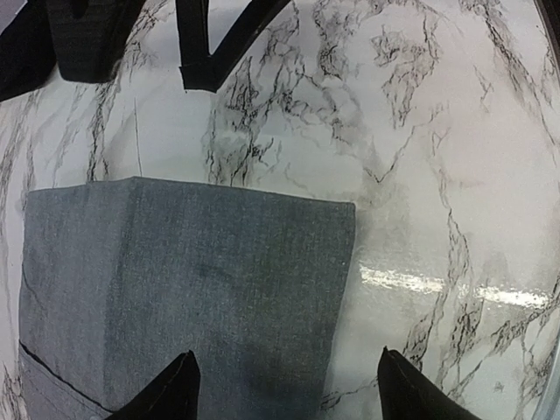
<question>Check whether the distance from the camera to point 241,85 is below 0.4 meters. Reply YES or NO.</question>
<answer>YES.</answer>
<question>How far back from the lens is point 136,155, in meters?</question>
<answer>0.171 meters.</answer>
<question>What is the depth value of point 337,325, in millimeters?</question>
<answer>135 millimeters.</answer>
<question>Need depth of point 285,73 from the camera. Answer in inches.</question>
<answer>6.3 inches.</answer>
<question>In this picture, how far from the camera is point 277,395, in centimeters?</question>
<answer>11.5 centimeters.</answer>
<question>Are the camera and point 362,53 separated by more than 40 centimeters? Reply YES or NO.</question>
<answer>NO.</answer>
